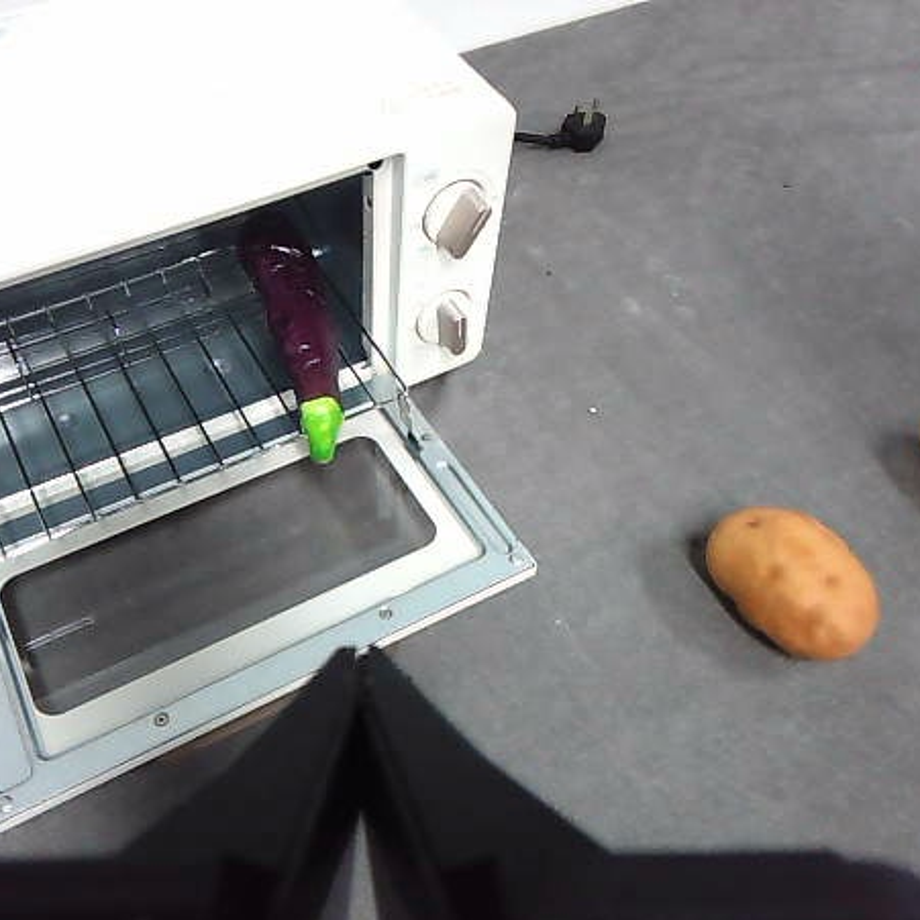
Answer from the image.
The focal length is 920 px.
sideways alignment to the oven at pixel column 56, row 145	Left 0.143 meters
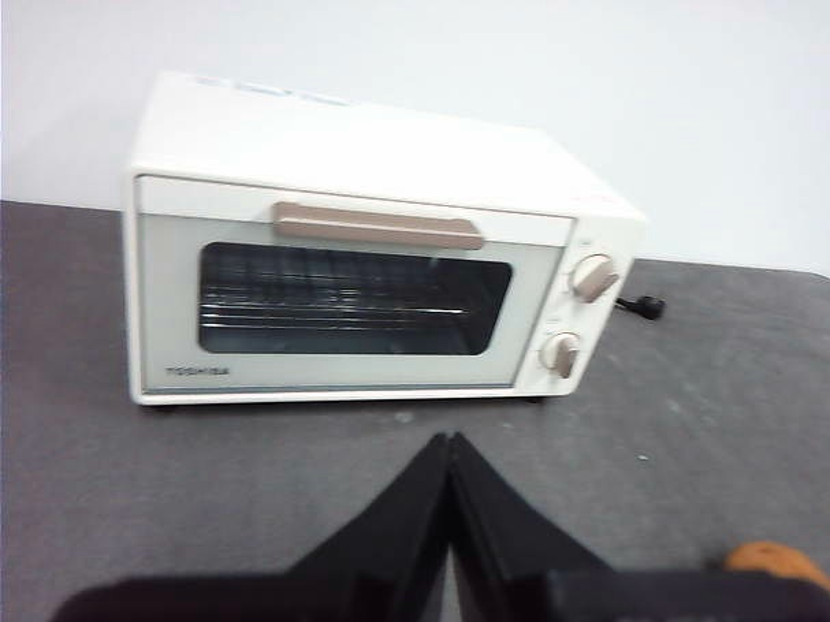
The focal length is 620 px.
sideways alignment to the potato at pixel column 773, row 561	Right 0.218 meters
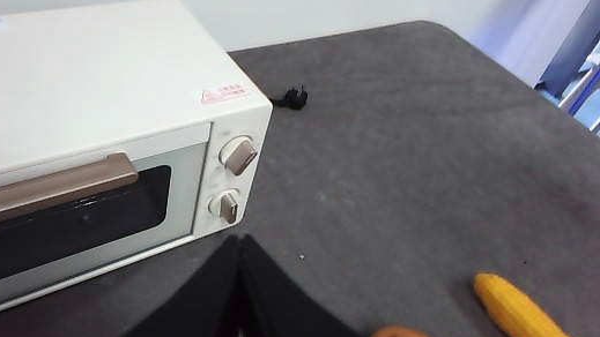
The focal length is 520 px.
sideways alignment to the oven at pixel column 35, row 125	Left 0.158 meters
